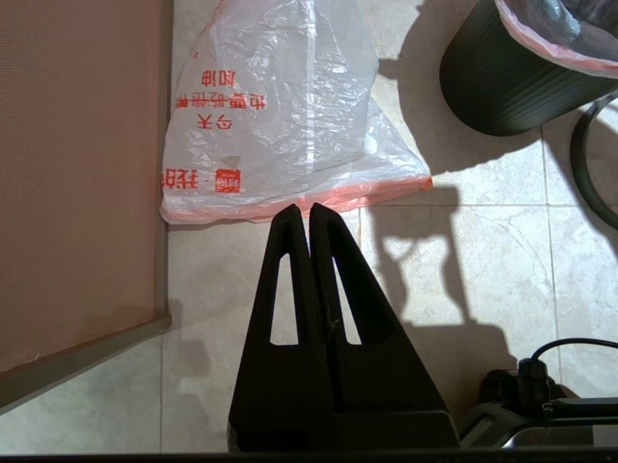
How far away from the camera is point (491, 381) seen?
635 millimetres

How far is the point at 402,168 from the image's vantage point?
65.6cm

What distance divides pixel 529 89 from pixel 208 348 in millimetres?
558

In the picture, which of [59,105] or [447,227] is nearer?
[59,105]

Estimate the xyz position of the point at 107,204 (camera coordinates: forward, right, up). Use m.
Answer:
(0.410, -0.205, 0.027)

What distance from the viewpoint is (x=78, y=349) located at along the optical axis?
32.2 centimetres

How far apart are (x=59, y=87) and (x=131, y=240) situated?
0.205m

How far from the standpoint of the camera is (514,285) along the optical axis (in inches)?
27.44

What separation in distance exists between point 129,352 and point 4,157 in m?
0.442

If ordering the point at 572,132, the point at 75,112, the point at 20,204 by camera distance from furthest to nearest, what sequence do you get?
the point at 572,132, the point at 75,112, the point at 20,204

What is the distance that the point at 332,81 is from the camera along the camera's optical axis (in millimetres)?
578

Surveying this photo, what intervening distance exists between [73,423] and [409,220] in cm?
60.1

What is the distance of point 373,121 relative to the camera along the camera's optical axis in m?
0.651

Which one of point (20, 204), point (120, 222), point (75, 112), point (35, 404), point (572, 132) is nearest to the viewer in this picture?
point (20, 204)

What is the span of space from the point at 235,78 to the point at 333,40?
0.459 ft

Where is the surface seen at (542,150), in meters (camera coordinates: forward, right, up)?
(0.729, 0.378, 0.132)

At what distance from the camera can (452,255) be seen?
692 millimetres

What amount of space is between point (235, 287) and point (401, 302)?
10.20 inches

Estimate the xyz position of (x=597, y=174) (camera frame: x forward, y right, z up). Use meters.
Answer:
(0.734, 0.465, 0.092)

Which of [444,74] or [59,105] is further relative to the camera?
[444,74]

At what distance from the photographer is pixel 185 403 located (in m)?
0.615

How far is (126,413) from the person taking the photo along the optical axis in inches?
23.72

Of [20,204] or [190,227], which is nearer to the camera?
[20,204]
